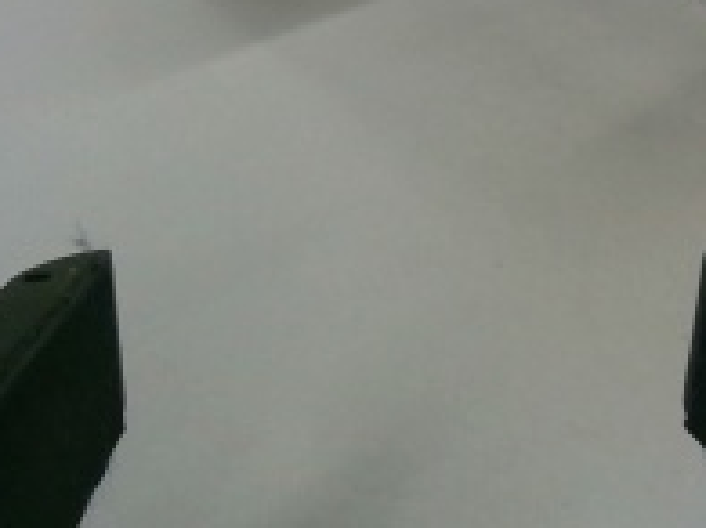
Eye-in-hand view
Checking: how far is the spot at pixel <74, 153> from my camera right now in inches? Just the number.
8.3
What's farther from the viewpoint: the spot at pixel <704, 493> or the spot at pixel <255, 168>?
spot at pixel <255, 168>
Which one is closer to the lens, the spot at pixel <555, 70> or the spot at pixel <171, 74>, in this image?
spot at pixel <171, 74>
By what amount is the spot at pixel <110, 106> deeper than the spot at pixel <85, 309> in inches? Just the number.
5.4
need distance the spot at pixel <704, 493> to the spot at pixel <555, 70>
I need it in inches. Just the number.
6.2
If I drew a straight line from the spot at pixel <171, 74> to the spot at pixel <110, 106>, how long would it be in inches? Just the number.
1.0
